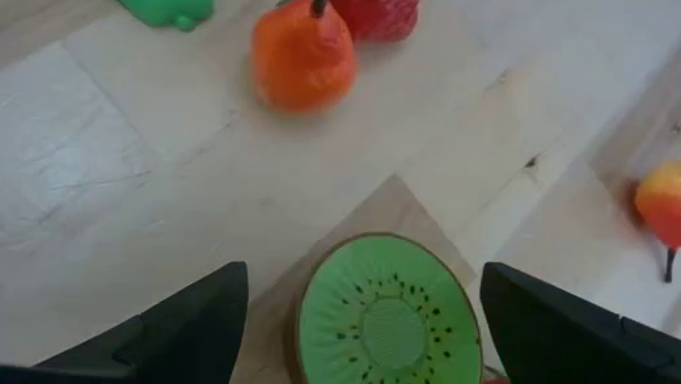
Question: which of point column 630, row 265 and point column 117, row 256 does the camera see from farther away
Answer: point column 630, row 265

Question: Measure point column 290, row 194 to point column 630, row 265, straight line. Report lengths in centimetres. Leave out the unit.
Answer: 14.5

Question: How far into the scene is point column 32, row 321, counting from the camera in centimetres? Leave out the unit.
Answer: 9.8

Question: Okay, point column 228, row 375 versus point column 263, row 316: which one's closer to the camera?
Answer: point column 228, row 375

